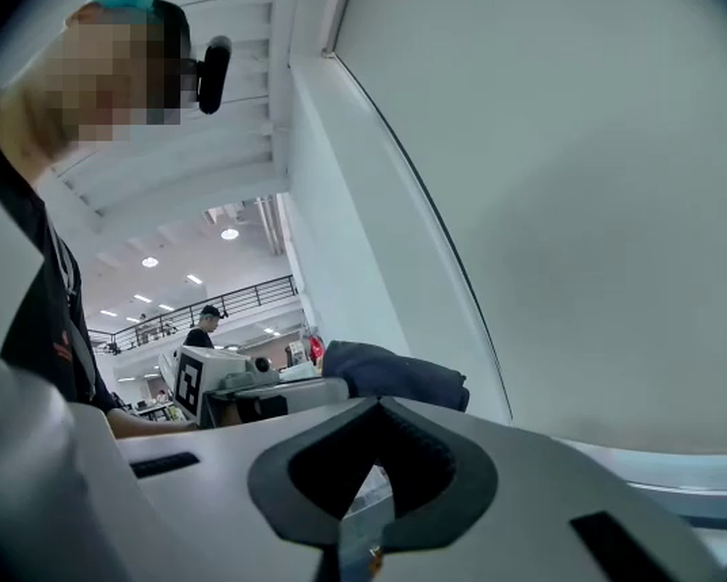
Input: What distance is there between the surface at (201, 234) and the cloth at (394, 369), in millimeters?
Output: 7104 mm
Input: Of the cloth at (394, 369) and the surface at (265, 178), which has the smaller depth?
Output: the cloth at (394, 369)
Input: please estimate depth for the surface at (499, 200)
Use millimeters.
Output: 360 mm
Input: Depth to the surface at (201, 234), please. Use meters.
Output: 5.12 m
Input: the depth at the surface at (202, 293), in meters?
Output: 5.41 m
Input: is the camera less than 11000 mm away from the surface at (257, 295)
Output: yes
